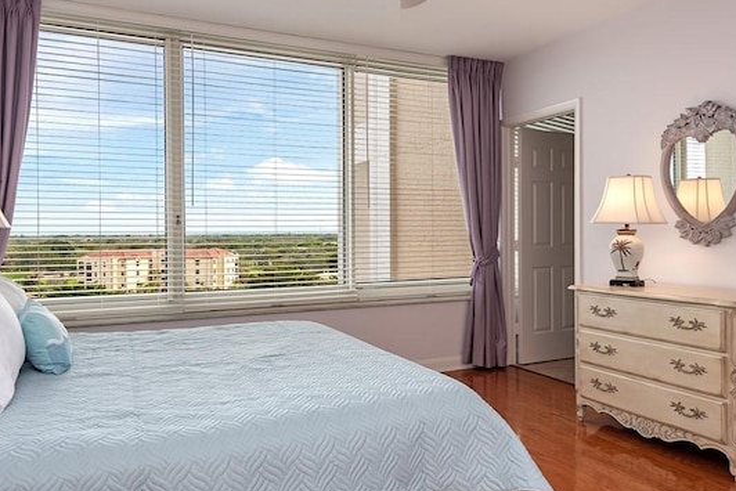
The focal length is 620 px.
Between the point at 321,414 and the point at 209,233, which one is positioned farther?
the point at 209,233

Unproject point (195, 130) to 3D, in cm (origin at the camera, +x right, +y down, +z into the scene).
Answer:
(-114, -76, 418)

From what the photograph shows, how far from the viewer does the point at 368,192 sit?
4799 millimetres

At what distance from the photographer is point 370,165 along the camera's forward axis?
15.7 ft

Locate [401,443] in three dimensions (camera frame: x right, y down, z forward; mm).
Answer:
(96, 558, 1767)

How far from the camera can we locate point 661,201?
373cm

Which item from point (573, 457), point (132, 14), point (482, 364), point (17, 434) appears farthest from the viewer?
point (482, 364)

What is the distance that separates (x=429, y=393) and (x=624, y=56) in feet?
10.0

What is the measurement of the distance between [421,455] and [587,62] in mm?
3425

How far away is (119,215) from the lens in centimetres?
397

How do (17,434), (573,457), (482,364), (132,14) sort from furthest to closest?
(482,364) → (132,14) → (573,457) → (17,434)

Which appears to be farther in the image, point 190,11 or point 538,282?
point 538,282

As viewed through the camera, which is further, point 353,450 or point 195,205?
point 195,205

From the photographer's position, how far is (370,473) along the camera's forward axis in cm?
171

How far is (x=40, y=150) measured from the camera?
377 centimetres

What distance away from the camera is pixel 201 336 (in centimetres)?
287

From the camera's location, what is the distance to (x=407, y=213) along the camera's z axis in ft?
16.3

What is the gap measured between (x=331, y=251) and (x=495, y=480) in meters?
2.99

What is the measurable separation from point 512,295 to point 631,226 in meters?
1.45

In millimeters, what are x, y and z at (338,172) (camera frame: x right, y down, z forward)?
(-221, -549, 4683)

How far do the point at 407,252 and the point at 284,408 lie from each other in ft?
10.8

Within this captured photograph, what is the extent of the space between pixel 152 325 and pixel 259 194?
112cm

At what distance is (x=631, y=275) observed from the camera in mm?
3546
